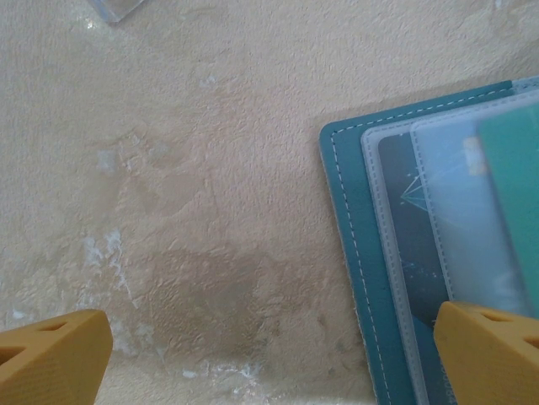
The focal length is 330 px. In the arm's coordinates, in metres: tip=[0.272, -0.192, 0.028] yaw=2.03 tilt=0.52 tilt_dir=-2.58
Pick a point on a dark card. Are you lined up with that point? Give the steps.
Dark card: pixel (402, 198)
Spot straight below the gripper: (271, 307)
Gap right in the picture ≈ 0.038 m
Gap up in the picture ≈ 0.035 m
Picture right, in the arm's axes = (cos(yaw), sin(yaw)) = (cos(2.03), sin(2.03)) = (-0.443, 0.896)
Picture up, in the arm's axes = (-sin(yaw), cos(yaw)) = (-0.896, -0.443)
Move = gap right × picture right + gap up × picture up = 0.038 × (-0.443, 0.896) + 0.035 × (-0.896, -0.443) = (-0.048, 0.019) m
Goal = tip + move = (0.272, -0.192) + (-0.048, 0.019) = (0.224, -0.173) m
Length of the move = √((-0.048)² + 0.019²) = 0.052 m
Lined up (within 0.02 m)? 0.052 ≥ 0.02, so no
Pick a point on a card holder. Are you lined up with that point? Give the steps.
Card holder: pixel (349, 253)
Spot straight below the gripper: (271, 307)
Gap right in the picture ≈ 0.024 m
Gap up in the picture ≈ 0.018 m
Picture right, in the arm's axes = (cos(yaw), sin(yaw)) = (cos(2.03), sin(2.03)) = (-0.443, 0.896)
Picture up, in the arm's axes = (-sin(yaw), cos(yaw)) = (-0.896, -0.443)
Move = gap right × picture right + gap up × picture up = 0.024 × (-0.443, 0.896) + 0.018 × (-0.896, -0.443) = (-0.027, 0.014) m
Goal = tip + move = (0.272, -0.192) + (-0.027, 0.014) = (0.245, -0.178) m
Length of the move = √((-0.027)² + 0.014²) = 0.030 m
Lined up (within 0.02 m)? 0.030 ≥ 0.02, so no
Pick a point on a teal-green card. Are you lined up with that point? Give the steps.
Teal-green card: pixel (515, 194)
Spot straight below the gripper: (271, 307)
Gap right in the picture ≈ 0.068 m
Gap up in the picture ≈ 0.036 m
Picture right, in the arm's axes = (cos(yaw), sin(yaw)) = (cos(2.03), sin(2.03)) = (-0.443, 0.896)
Picture up, in the arm's axes = (-sin(yaw), cos(yaw)) = (-0.896, -0.443)
Move = gap right × picture right + gap up × picture up = 0.068 × (-0.443, 0.896) + 0.036 × (-0.896, -0.443) = (-0.062, 0.045) m
Goal = tip + move = (0.272, -0.192) + (-0.062, 0.045) = (0.210, -0.147) m
Length of the move = √((-0.062)² + 0.045²) = 0.077 m
Lined up (within 0.02 m)? 0.077 ≥ 0.02, so no
